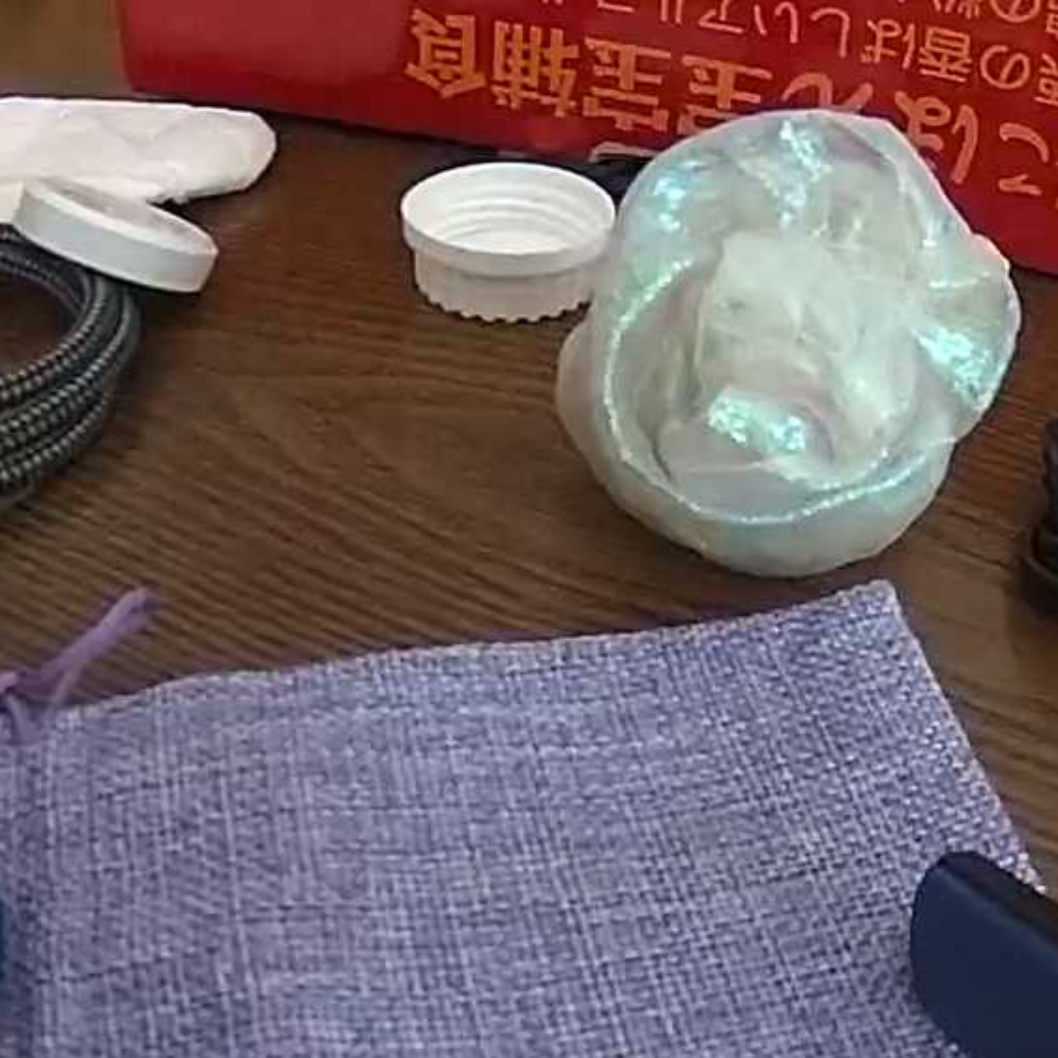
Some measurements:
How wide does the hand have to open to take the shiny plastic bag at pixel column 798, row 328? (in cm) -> 5.3
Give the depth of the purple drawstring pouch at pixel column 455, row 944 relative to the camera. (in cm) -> 15.4
